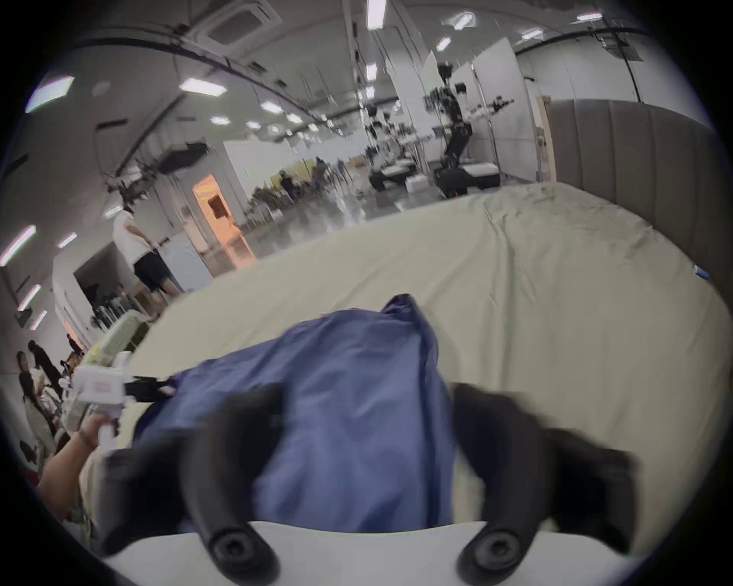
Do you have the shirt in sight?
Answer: yes
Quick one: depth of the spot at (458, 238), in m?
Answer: 0.441 m
